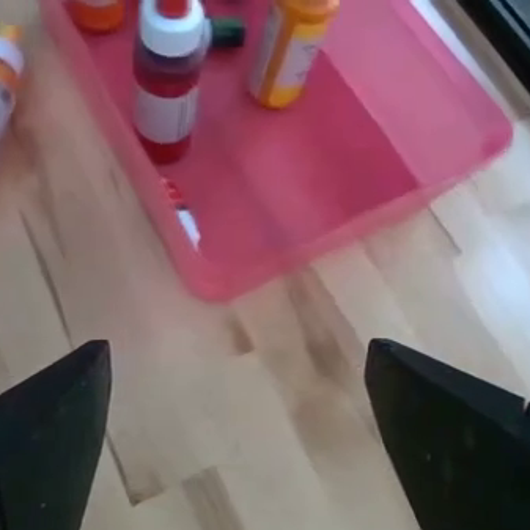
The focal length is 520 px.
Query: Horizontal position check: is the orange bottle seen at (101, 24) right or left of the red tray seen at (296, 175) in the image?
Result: left
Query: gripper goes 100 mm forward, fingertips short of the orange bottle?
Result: yes
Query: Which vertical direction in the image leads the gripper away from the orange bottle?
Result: down
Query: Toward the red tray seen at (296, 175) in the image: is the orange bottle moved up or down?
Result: down
